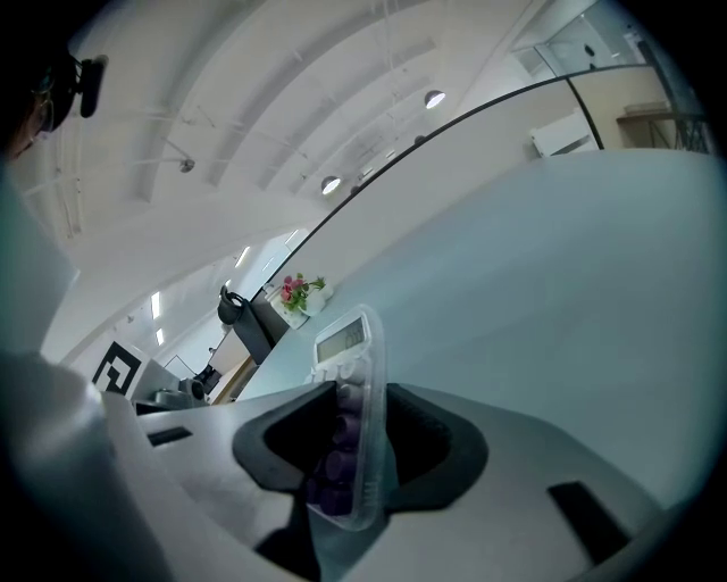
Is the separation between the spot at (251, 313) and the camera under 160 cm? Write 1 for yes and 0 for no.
1

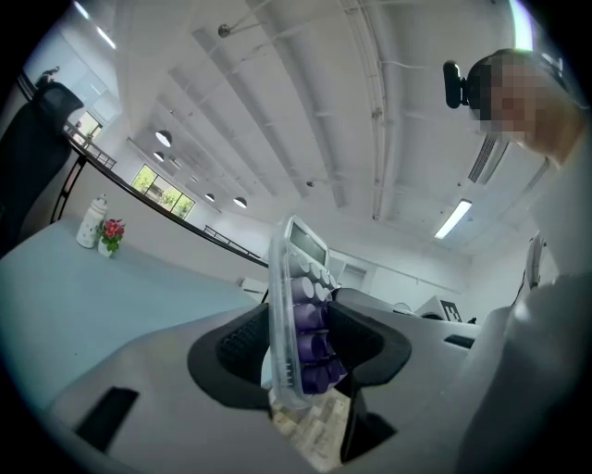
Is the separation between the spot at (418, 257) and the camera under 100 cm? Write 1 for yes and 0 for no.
0

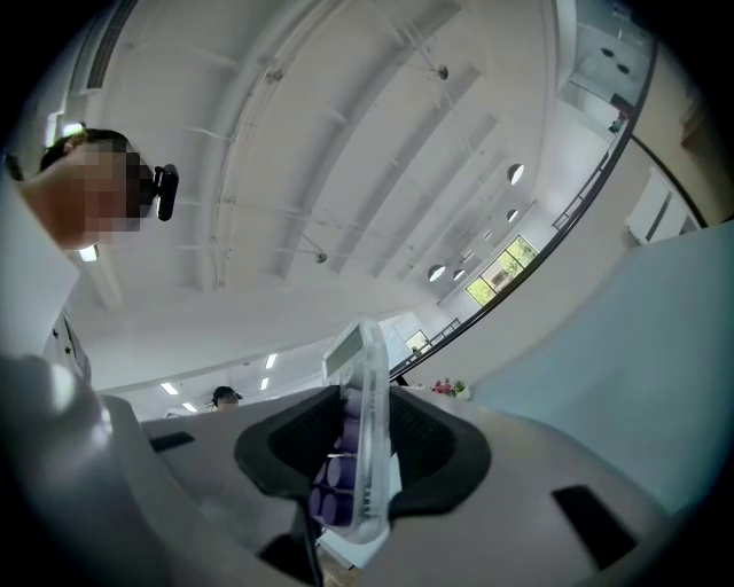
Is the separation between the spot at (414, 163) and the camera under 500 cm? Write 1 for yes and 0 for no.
1

